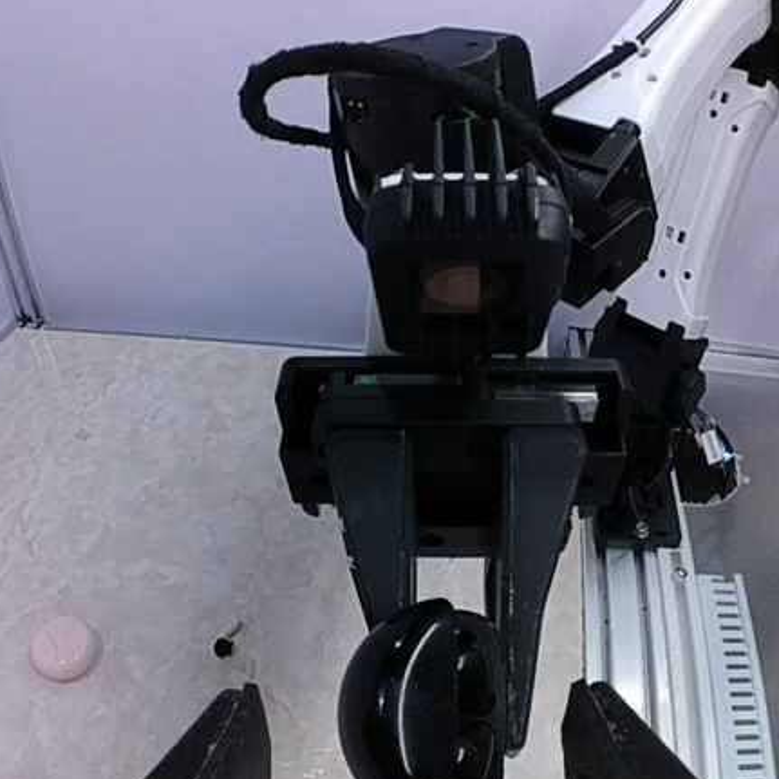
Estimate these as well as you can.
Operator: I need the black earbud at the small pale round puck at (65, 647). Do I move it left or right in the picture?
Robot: Left.
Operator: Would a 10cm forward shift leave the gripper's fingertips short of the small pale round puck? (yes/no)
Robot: Yes.
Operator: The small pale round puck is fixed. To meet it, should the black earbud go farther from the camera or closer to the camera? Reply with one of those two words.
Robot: Farther.
